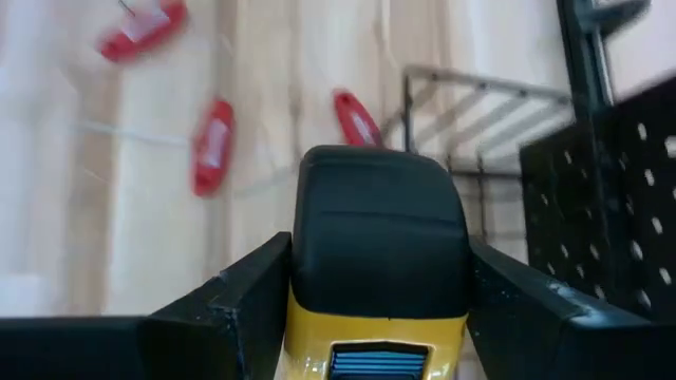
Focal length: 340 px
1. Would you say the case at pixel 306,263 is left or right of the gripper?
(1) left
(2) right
1
